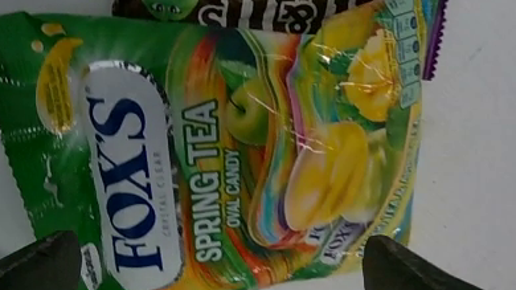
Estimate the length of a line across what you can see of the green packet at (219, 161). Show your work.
Actual size ≈ 15.3 cm
Edge pixels: (16, 182), (419, 142)
Size in the image = √((419 - 16)² + (182 - 142)²) = 405 px
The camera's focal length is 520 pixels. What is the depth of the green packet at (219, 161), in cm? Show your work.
Depth = focal length · actual size / size in the image = 520 · 15.3 / 405 = 19.6 cm
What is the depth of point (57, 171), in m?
0.178
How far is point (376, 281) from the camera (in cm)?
13.7
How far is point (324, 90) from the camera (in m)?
0.183
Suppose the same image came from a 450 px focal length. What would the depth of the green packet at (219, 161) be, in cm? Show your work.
Depth = focal length · actual size / size in the image = 450 · 15.3 / 405 = 17.0 cm
